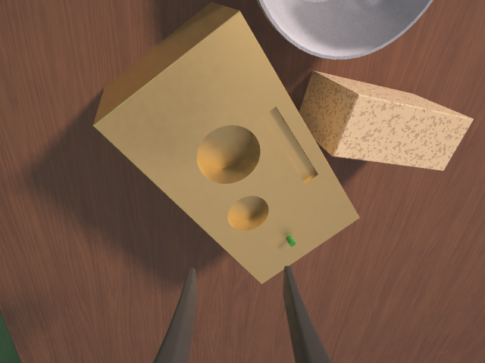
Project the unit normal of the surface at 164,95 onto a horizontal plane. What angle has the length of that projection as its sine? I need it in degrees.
Roughly 0°.
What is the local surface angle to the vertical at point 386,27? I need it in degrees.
Roughly 17°.
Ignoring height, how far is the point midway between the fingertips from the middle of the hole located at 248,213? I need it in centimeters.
Roughly 4 centimeters.
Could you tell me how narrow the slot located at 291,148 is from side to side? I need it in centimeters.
Roughly 1 centimeter.
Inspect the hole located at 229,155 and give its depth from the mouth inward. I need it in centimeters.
Roughly 2 centimeters.
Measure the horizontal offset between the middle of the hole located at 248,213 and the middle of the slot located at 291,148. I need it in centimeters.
Roughly 5 centimeters.
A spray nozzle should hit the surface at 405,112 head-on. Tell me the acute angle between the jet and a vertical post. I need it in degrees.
Roughly 0°.
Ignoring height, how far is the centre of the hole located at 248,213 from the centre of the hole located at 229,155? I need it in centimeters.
Roughly 5 centimeters.
